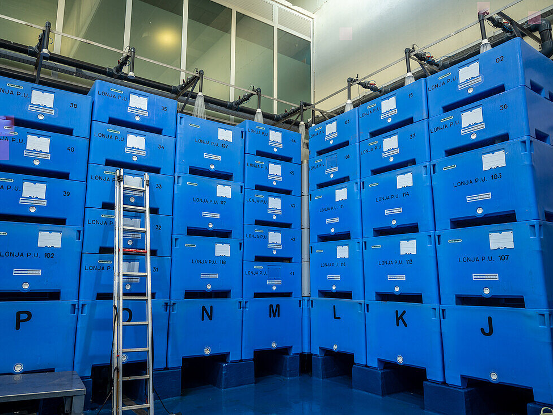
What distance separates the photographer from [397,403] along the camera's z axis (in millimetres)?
3901

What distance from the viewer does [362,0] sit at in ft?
22.4

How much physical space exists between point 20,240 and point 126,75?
8.33ft

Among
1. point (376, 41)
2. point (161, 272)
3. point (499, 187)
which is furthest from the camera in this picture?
point (376, 41)

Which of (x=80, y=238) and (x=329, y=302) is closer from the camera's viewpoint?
(x=80, y=238)

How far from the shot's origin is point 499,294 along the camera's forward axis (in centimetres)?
338

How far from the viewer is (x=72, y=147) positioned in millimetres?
3917

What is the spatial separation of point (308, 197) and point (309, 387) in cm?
240

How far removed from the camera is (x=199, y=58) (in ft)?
21.2

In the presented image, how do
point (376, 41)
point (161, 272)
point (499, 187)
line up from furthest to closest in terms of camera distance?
1. point (376, 41)
2. point (161, 272)
3. point (499, 187)

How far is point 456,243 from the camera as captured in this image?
3730mm

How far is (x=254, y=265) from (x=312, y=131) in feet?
6.67

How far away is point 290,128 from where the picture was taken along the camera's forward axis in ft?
23.6

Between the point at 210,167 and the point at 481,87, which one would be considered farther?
the point at 210,167

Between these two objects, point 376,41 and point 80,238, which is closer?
point 80,238

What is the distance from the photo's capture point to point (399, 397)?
4.10 meters

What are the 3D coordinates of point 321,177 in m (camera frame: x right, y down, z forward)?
(0.59, -0.39, 5.33)

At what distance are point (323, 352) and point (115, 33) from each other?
17.0 feet

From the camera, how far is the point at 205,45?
658 centimetres

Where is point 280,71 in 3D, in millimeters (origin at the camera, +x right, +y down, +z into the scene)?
(70, -2511, 7477)

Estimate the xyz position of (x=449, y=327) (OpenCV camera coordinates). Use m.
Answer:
(1.56, 1.08, 3.69)

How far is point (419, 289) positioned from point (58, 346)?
11.1 feet

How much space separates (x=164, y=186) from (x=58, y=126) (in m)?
1.17
